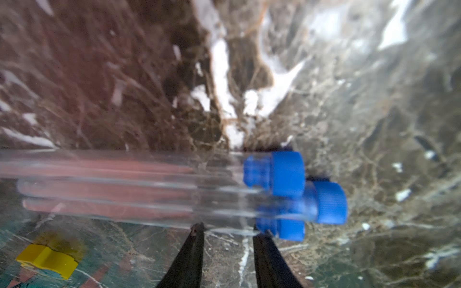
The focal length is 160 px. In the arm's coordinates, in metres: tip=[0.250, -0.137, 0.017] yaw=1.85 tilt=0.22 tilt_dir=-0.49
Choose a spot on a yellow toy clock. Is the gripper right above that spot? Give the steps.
Yellow toy clock: pixel (47, 259)
Going straight down, the gripper lands at: (227, 225)
Offset right in the picture ≈ -0.195 m
Offset up in the picture ≈ -0.102 m
Picture right, in the arm's axes = (cos(yaw), sin(yaw)) = (cos(1.85), sin(1.85)) = (-0.276, 0.961)
Picture up, in the arm's axes = (-sin(yaw), cos(yaw)) = (-0.961, -0.276)
Move = offset right * picture right + offset up * picture up = -0.195 * (-0.276, 0.961) + (-0.102) * (-0.961, -0.276) = (0.152, -0.159) m
Target = tip + move = (0.250, -0.137) + (0.152, -0.159) = (0.402, -0.296) m
Distance to move = sqrt(0.152^2 + (-0.159)^2) = 0.220 m
Lined up (within 0.02 m)? 0.220 >= 0.02, so no
